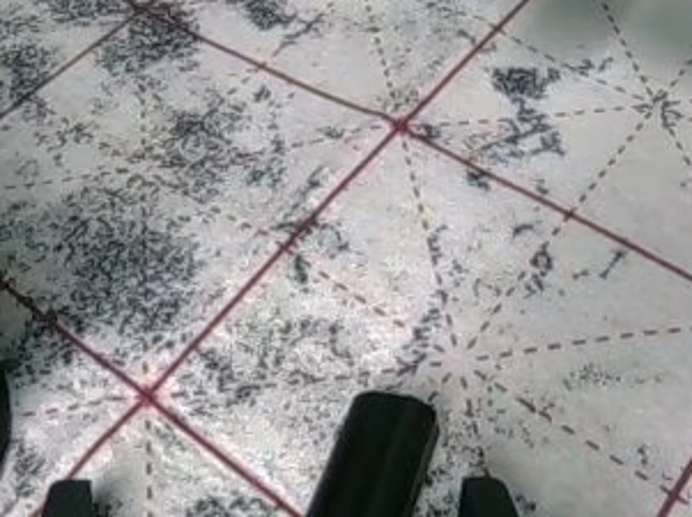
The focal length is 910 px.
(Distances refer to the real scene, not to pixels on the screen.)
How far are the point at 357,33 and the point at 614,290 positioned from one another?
0.355 ft

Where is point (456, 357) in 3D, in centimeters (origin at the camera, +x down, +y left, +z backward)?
(2.2, -2.4, -20.7)

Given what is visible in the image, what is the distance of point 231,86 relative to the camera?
0.844 ft

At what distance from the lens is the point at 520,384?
0.667 feet

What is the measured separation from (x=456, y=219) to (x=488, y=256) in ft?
0.043

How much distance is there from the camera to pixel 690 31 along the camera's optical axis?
0.887 ft

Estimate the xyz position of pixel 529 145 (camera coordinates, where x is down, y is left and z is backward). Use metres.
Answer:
(-0.030, -0.048, -0.243)

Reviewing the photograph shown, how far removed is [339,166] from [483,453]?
0.085 metres

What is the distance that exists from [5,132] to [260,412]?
11.5 centimetres

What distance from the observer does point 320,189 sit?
9.24 inches

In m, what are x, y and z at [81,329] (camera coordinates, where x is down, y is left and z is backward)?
(0.017, 0.063, -0.210)

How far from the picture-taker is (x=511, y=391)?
20.3 cm

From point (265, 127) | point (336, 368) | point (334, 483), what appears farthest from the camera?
point (265, 127)

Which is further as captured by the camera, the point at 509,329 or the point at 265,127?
the point at 265,127

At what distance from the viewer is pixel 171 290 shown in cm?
21.7

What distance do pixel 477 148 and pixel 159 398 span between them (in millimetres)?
106

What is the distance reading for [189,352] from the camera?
0.207 meters

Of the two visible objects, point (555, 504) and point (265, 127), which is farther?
point (265, 127)

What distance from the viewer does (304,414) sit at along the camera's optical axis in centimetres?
19.8

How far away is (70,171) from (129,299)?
0.156 feet

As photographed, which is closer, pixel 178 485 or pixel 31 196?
pixel 178 485

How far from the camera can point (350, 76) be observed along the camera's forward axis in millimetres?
259

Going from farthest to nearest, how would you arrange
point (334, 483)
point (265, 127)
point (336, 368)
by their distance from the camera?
point (265, 127) > point (336, 368) > point (334, 483)
